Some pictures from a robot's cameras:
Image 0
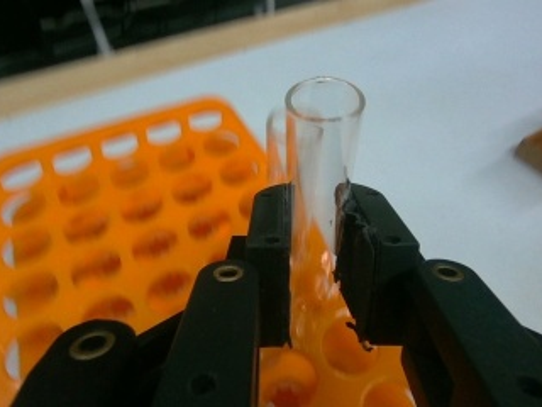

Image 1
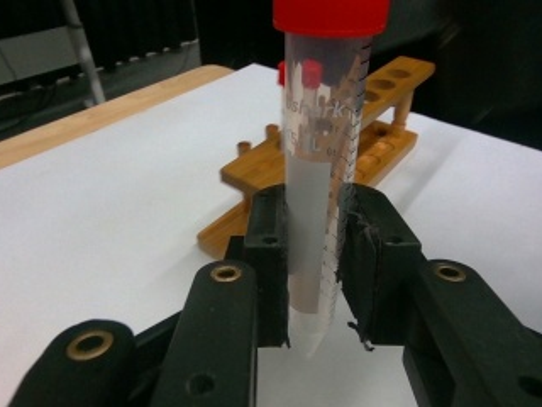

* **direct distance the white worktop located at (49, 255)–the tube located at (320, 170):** 0.264 m
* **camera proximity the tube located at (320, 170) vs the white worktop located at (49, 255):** The tube
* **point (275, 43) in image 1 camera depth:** 1.220 m
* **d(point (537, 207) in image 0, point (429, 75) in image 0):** 0.149 m
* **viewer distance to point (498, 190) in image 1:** 0.327 m
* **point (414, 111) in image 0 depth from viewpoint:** 0.276 m
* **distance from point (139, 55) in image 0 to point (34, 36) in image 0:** 1.264 m
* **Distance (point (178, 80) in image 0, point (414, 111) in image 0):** 0.191 m
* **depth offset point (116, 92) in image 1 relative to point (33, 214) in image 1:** 1.612 m
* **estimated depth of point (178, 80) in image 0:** 0.307 m
